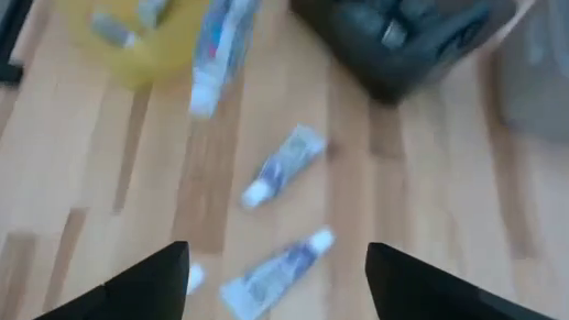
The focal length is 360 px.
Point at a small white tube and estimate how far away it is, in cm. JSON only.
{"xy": [250, 294], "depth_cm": 28.9}
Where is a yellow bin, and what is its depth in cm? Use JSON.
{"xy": [142, 62], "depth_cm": 32.3}
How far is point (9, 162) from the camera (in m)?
0.31
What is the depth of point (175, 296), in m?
0.09
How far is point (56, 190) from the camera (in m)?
0.31
